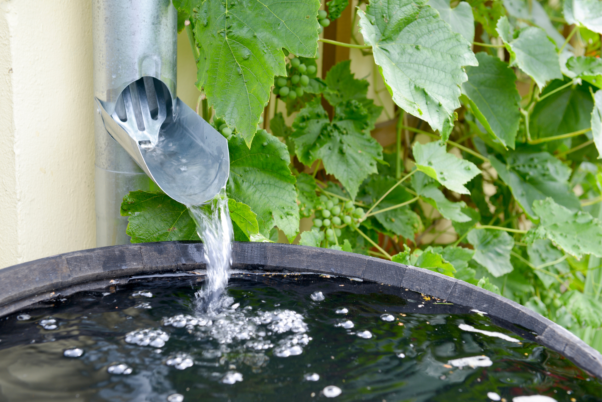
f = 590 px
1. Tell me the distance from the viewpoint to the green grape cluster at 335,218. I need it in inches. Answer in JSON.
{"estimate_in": 29}
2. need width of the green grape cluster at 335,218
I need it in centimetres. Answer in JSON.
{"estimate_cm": 6}
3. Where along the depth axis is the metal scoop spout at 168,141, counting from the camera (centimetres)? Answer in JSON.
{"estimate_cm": 57}
